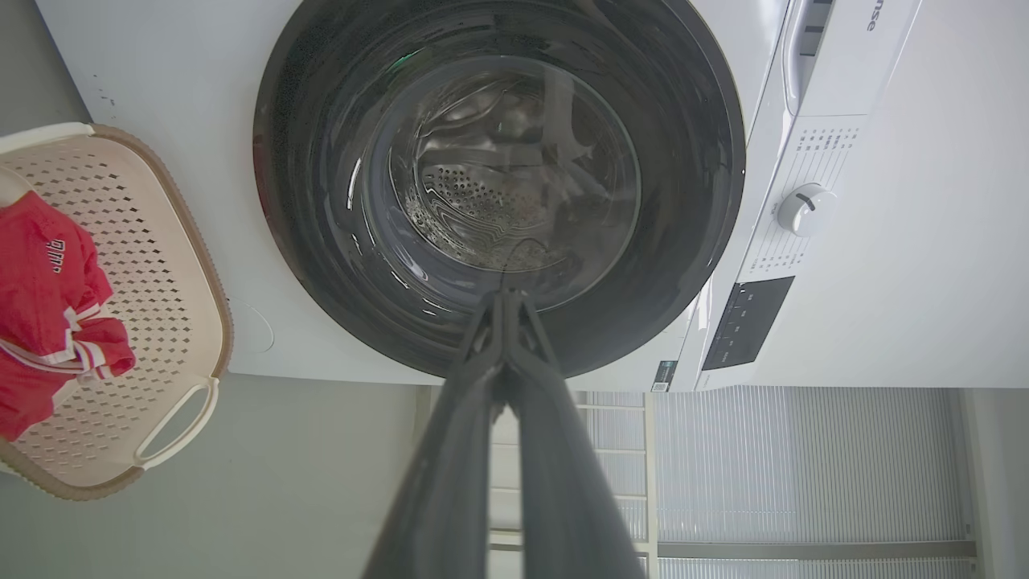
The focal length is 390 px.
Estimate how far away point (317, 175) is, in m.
0.41
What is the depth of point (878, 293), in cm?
53.6
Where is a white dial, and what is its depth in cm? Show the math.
Location: (805, 210)
Edges: (794, 233), (819, 185)
Apparent span = sqrt((819 - 794)**2 + (233 - 185)**2) = 54 px
True span ~ 5.7 cm
Depth = focal length * true span / apparent span = 390 * 5.7 / 54 = 41.2 cm
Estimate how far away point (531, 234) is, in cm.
51.0
